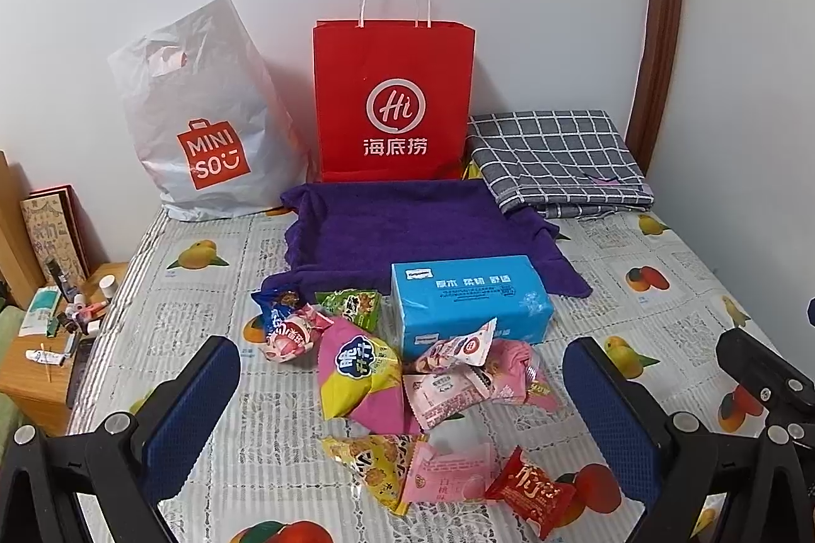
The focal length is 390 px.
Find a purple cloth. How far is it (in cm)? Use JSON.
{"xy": [351, 230], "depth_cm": 54.3}
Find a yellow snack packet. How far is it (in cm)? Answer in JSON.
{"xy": [379, 458], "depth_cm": 23.8}
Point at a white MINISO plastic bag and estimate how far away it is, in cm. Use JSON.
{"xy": [211, 128], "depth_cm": 46.7}
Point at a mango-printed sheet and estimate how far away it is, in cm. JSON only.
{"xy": [263, 478], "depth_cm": 25.7}
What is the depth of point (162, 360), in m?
0.340
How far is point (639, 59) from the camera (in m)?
0.688
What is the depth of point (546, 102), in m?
0.714
